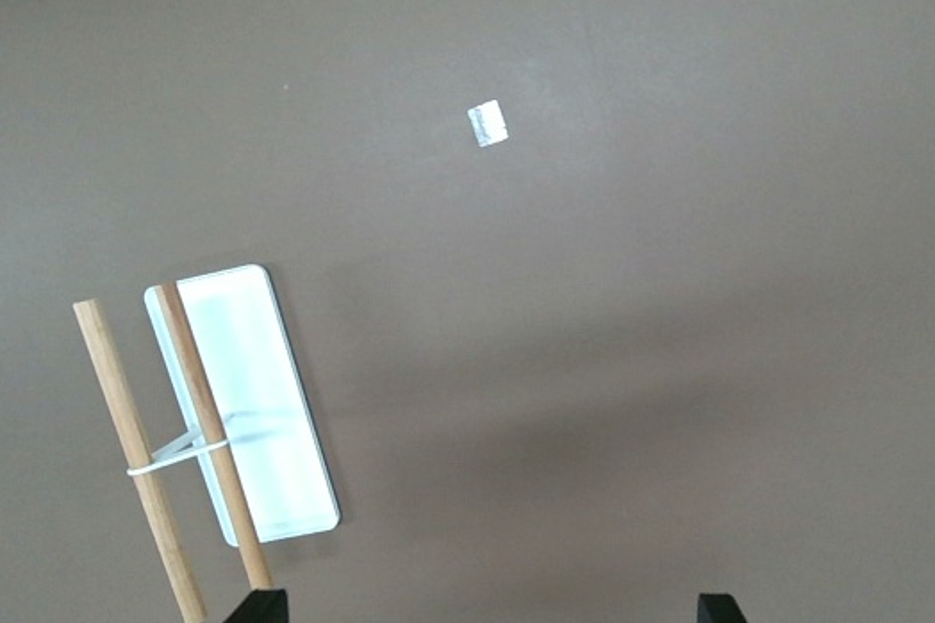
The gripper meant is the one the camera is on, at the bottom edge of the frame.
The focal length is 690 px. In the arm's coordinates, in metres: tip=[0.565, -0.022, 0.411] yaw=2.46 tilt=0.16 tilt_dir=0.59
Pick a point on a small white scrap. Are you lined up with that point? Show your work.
Small white scrap: at (488, 122)
Where the gripper would land: (549, 302)
Error right in the picture ≈ -0.046 m
Error up in the picture ≈ 0.143 m
Picture right, in the arm's axes = (cos(yaw), sin(yaw)) = (cos(2.46), sin(2.46)) = (-0.777, 0.630)
Picture up, in the arm's axes = (-sin(yaw), cos(yaw)) = (-0.630, -0.777)
Move = error right × picture right + error up × picture up = -0.046 × (-0.777, 0.630) + 0.143 × (-0.630, -0.777) = (-0.054, -0.140) m
Goal = tip + move = (0.565, -0.022) + (-0.054, -0.140) = (0.511, -0.162) m
Length of the move = √((-0.054)² + (-0.140)²) = 0.150 m
Lined up (within 0.02 m)? 0.150 ≥ 0.02, so no
